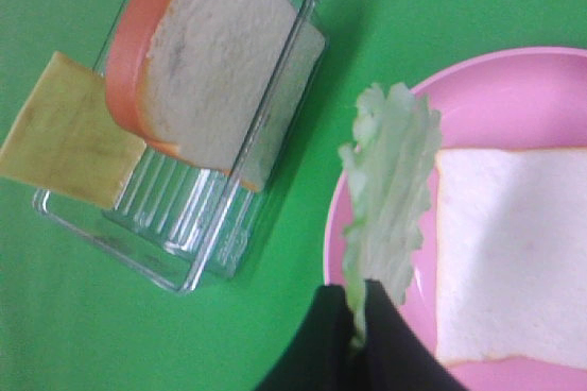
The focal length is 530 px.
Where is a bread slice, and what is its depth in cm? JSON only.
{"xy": [557, 271], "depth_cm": 24.8}
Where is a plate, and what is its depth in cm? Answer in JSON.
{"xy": [532, 97], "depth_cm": 28.4}
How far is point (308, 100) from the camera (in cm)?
34.5
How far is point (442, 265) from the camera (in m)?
0.26
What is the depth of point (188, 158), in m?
0.26
